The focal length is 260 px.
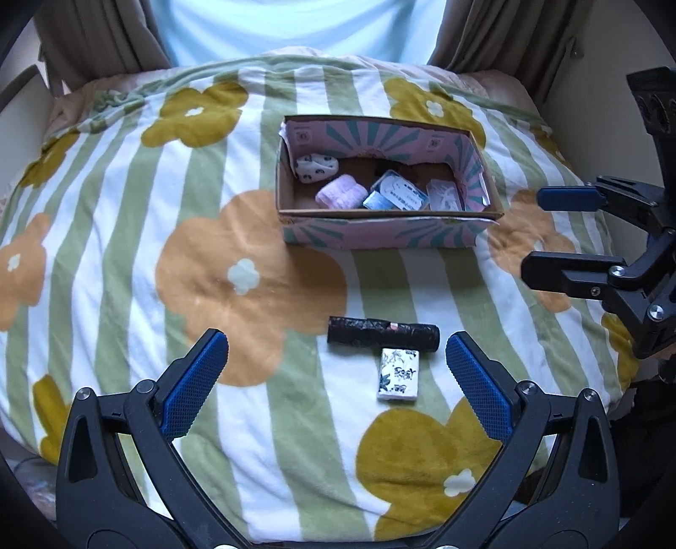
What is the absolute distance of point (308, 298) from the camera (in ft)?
1.137

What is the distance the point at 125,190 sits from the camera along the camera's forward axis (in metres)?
0.355

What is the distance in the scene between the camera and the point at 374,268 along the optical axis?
1.232ft

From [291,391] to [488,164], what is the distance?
0.547m

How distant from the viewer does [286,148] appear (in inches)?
13.92

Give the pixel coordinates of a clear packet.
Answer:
(444, 194)

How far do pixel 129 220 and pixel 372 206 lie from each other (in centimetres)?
41.2

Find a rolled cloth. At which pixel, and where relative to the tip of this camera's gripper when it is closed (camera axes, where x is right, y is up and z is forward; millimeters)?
(341, 197), offset (5, 126, 242)

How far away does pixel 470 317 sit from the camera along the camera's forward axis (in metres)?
0.354

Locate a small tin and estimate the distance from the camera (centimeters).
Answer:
[399, 196], 39.4 centimeters

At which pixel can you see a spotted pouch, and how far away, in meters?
[316, 168], 0.385 meters

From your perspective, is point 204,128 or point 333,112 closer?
point 204,128

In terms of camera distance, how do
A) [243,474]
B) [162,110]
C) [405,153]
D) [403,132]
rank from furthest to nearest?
1. [162,110]
2. [405,153]
3. [403,132]
4. [243,474]

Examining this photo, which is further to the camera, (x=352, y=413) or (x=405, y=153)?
(x=405, y=153)

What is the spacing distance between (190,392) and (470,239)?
1.384 feet

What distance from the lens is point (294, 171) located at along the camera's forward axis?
38.7cm

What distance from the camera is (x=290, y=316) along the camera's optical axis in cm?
33.3

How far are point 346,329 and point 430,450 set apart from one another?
190mm

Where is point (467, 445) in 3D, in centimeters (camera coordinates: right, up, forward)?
(16.4, -23.5, 23.7)

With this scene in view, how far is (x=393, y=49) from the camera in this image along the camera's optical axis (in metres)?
0.783

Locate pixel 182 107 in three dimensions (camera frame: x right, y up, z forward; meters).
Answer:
(-0.376, 0.371, 0.468)
